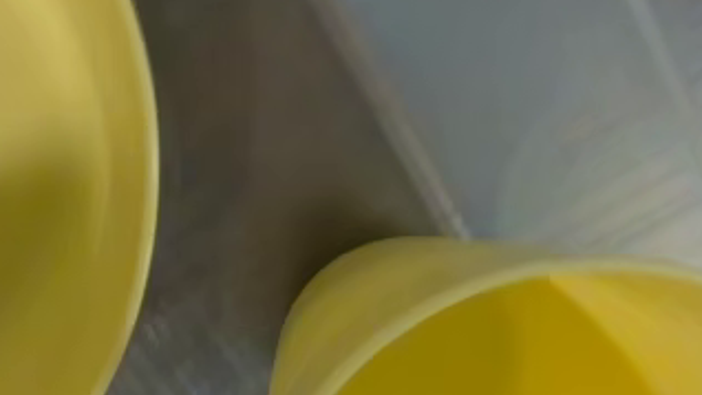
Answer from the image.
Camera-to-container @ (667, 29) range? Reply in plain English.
From the viewpoint of this photo, the container @ (667, 29) is 17.9 cm away.
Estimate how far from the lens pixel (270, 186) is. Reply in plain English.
Pixel (270, 186) has a depth from the camera of 16.2 cm.
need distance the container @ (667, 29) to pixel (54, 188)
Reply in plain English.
The distance separating the container @ (667, 29) and pixel (54, 188) is roughly 14.4 cm.
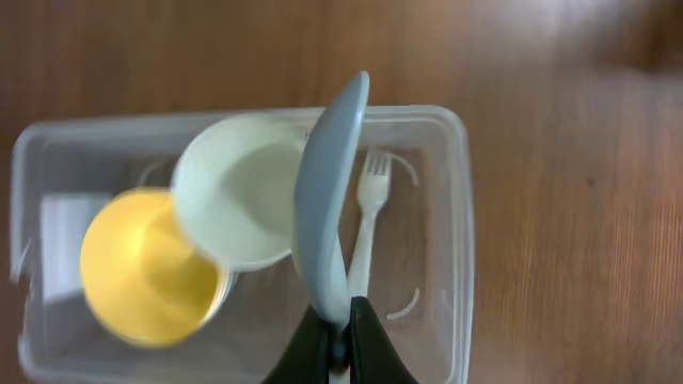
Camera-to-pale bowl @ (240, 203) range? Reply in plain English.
From the viewpoint of this photo, the pale bowl @ (240, 203) is 21.1 cm away.
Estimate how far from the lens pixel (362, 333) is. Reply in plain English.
Pixel (362, 333) has a depth from the camera of 7.1 cm.
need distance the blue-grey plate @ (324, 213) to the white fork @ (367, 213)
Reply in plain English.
The distance separating the blue-grey plate @ (324, 213) and the white fork @ (367, 213) is roughly 23.9 cm.
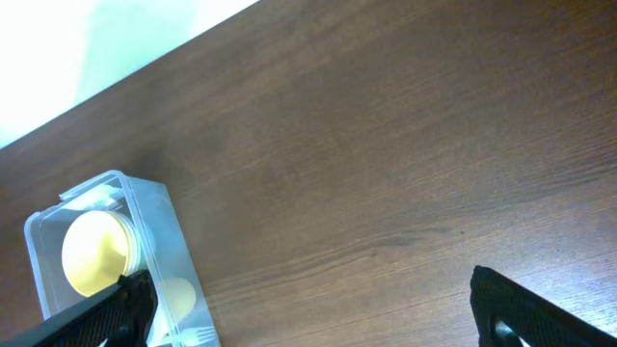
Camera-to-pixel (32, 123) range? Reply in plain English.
From the viewpoint of this photo, pixel (32, 123) is 58.4 cm away.
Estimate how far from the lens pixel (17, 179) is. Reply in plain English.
Pixel (17, 179) has a depth from the camera of 59.5 cm.
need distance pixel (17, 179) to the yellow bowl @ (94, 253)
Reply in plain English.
The distance separating pixel (17, 179) and the yellow bowl @ (94, 253) is roughly 30.0 cm.
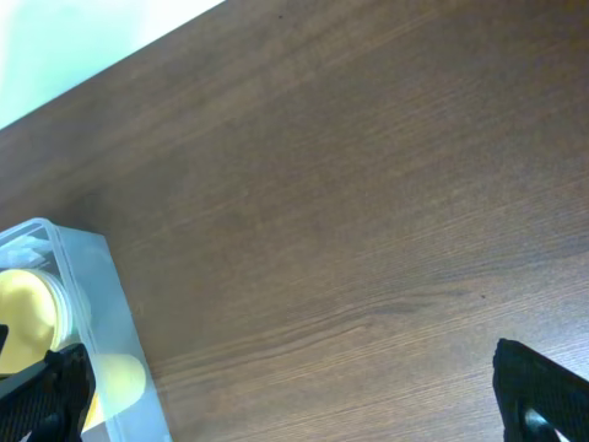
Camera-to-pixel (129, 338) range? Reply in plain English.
From the viewpoint of this photo, pixel (129, 338) is 45.2 cm away.
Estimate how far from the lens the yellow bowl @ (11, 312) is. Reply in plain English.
The yellow bowl @ (11, 312) has a depth from the camera of 44.5 cm.
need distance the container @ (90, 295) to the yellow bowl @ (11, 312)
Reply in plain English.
The distance separating the container @ (90, 295) and the yellow bowl @ (11, 312) is roughly 11.4 cm.
